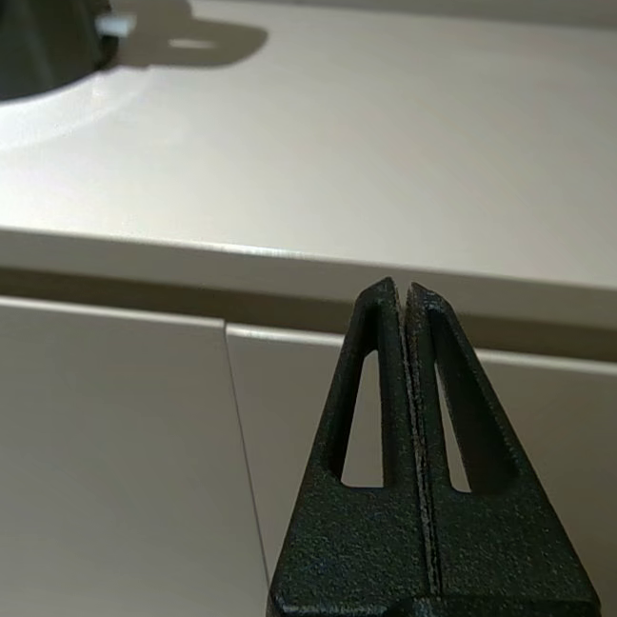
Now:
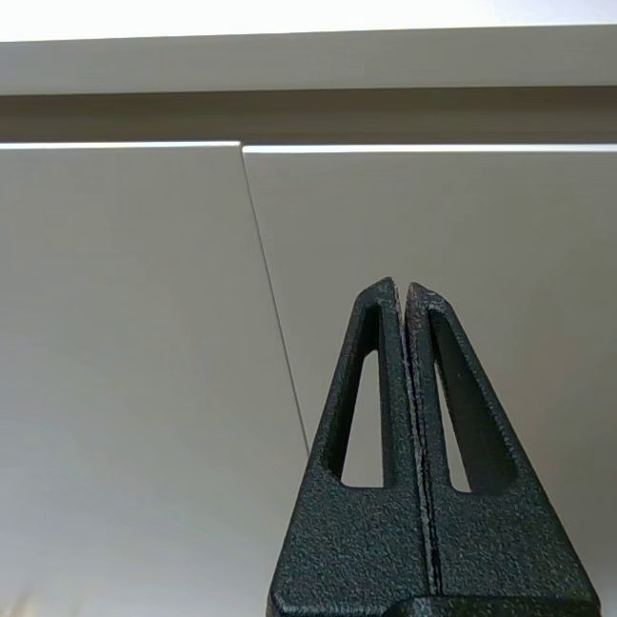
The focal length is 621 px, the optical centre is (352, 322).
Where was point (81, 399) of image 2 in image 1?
[42, 494]
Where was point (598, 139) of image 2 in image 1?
[548, 354]
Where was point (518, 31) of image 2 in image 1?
[486, 275]
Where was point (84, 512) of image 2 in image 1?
[31, 579]
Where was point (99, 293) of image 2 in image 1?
[72, 418]
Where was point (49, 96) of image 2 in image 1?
[41, 264]
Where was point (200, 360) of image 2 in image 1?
[165, 476]
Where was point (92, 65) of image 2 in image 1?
[88, 250]
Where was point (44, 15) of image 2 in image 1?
[43, 194]
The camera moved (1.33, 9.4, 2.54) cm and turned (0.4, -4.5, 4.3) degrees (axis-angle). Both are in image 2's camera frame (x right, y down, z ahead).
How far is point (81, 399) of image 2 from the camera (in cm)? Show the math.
In image 1: (42, 494)
Lens distortion: small
Corrected for the turn = (42, 494) rotated by (-0.4, 4.5, -4.3) degrees = (113, 513)
Parallax in y = 513 - 399 = 114 px
Pixels from centre = 513 - 322 = 191 px
Depth = (focal length · move down - pixels from centre · move ahead) / parallax = (621 · 9.4 - 191 · 2.54) / 114 = (5837.4 - 485.14) / 114 = 5352.26 / 114 = 46.9 cm
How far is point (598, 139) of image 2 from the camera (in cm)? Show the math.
In image 1: (548, 354)
Lens distortion: small
Corrected for the turn = (548, 354) rotated by (-0.4, 4.5, -4.3) degrees = (605, 342)
Parallax in y = 342 - 139 = 203 px
Pixels from centre = 342 - 322 = 20 px
Depth = (focal length · move down - pixels from centre · move ahead) / parallax = (621 · 9.4 - 20 · 2.54) / 203 = (5837.4 - 50.8) / 203 = 5786.6 / 203 = 28.5 cm
